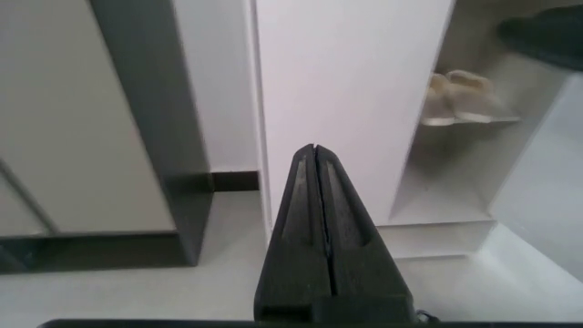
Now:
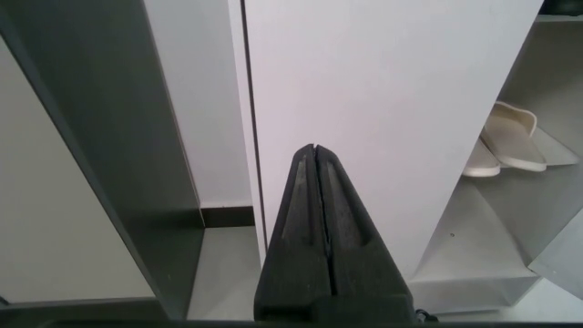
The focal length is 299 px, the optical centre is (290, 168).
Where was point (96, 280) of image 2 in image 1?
[130, 213]
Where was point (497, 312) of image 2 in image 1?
[466, 257]
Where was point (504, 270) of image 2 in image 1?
[467, 215]
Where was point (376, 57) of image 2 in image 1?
[345, 20]
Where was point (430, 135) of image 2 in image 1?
[390, 83]
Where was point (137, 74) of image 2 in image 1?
[165, 46]
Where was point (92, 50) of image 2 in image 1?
[138, 22]
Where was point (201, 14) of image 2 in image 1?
[216, 0]
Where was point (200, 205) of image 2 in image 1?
[210, 169]
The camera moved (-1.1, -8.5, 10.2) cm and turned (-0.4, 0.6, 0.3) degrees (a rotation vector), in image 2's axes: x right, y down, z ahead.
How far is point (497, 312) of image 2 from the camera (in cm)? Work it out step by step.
Match in image 1: (466, 257)
Lens distortion: small
Corrected for the turn = (466, 257) rotated by (0.4, -0.6, -0.3) degrees = (462, 253)
Shift in y = 253 - 312 = -59 px
Pixels from centre = 253 - 168 = 85 px
Depth = (focal length * move down - pixels from centre * move ahead) / shift = (299 * (-8.5) - 85 * 10.2) / (-59) = (-2541.5 - 867) / (-59) = -3408.5 / (-59) = 57.8 cm
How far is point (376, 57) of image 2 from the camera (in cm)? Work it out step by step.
Match in image 1: (345, 20)
Lens distortion: small
Corrected for the turn = (345, 20) rotated by (0.4, -0.6, -0.3) degrees = (341, 17)
Shift in y = 17 - 57 = -40 px
Pixels from centre = 17 - 168 = -151 px
Depth = (focal length * move down - pixels from centre * move ahead) / shift = (299 * (-8.5) - (-151) * 10.2) / (-40) = (-2541.5 - (-1540.2)) / (-40) = -1001.3 / (-40) = 25.0 cm
